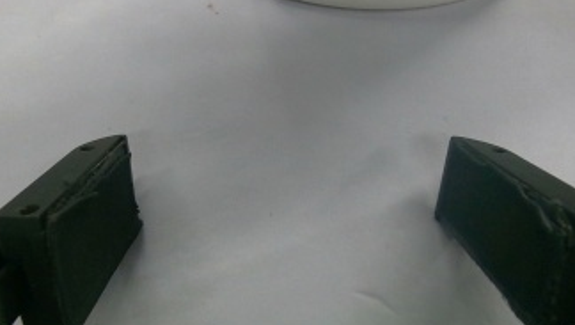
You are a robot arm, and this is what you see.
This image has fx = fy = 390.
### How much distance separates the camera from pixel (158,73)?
12 centimeters

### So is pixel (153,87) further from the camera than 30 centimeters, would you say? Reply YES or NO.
NO

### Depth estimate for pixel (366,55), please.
13 centimeters

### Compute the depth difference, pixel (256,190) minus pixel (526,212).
4 centimeters

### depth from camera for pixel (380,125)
12 centimeters

